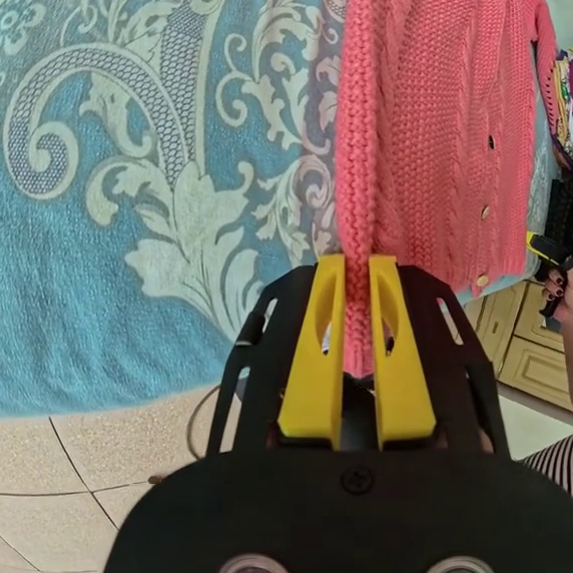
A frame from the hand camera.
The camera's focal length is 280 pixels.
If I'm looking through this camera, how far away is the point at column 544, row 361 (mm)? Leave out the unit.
1109
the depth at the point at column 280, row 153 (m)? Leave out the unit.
0.144
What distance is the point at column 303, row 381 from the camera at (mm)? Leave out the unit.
76
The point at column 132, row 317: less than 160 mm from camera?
yes
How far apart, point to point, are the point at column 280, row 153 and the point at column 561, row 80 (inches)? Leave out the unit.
38.7
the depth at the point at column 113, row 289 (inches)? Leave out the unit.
4.8
